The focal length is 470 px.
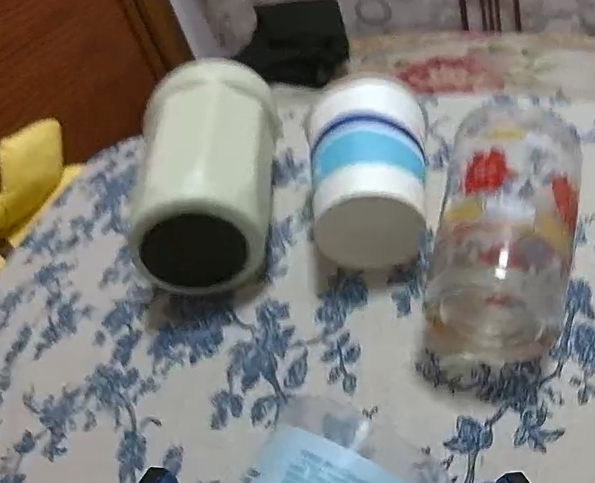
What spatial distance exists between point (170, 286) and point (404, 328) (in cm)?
12.2

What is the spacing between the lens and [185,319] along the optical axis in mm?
240

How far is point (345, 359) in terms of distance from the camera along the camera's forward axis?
0.625 ft

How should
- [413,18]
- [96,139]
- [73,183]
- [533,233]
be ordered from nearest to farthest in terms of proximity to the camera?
[533,233] < [73,183] < [96,139] < [413,18]

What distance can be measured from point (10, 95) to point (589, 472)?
107.3 centimetres

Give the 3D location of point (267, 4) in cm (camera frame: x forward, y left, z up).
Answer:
(123.2, 9.8, 70.2)

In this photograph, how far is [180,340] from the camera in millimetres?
229

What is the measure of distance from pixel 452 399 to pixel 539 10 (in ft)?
6.563

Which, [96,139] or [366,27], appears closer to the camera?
[96,139]

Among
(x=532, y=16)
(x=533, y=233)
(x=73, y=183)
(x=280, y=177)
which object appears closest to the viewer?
(x=533, y=233)

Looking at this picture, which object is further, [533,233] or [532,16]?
[532,16]

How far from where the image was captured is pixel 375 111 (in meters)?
0.221

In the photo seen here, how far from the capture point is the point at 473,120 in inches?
7.76

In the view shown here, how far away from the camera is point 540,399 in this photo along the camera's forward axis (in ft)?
0.488

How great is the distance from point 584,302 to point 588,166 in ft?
0.372

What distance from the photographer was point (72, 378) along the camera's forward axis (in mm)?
236

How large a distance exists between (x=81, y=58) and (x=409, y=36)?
2.956ft

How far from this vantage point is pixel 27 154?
2.046 ft

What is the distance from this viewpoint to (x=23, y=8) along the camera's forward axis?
0.817m

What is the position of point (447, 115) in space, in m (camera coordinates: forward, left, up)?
(0.321, -0.106, 0.096)

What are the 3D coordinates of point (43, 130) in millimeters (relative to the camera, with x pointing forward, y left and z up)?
(652, 401, 197)

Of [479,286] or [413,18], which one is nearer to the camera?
[479,286]

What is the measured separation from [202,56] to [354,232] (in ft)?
7.289
